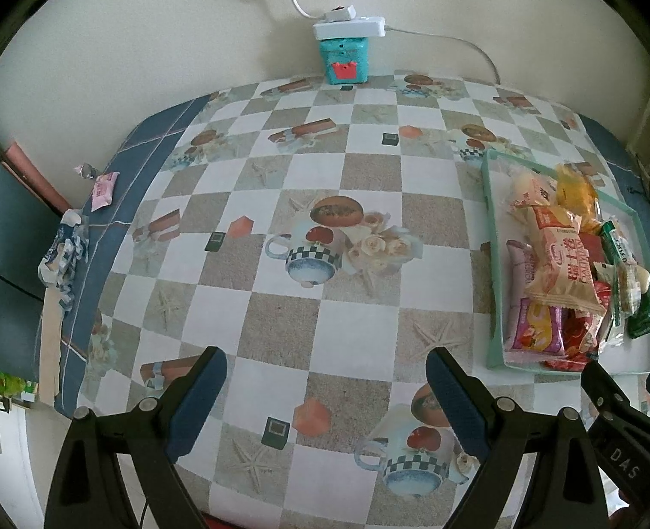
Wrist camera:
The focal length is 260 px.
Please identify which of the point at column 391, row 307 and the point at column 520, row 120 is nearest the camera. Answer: point at column 391, row 307
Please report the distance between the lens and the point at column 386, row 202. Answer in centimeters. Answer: 25.9
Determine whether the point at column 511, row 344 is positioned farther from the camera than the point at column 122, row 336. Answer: No
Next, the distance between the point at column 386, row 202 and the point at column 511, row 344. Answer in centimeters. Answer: 17.7
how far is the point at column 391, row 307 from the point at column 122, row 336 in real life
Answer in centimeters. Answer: 30.3
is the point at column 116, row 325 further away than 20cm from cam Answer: Yes
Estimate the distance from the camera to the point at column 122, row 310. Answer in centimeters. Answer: 25.6
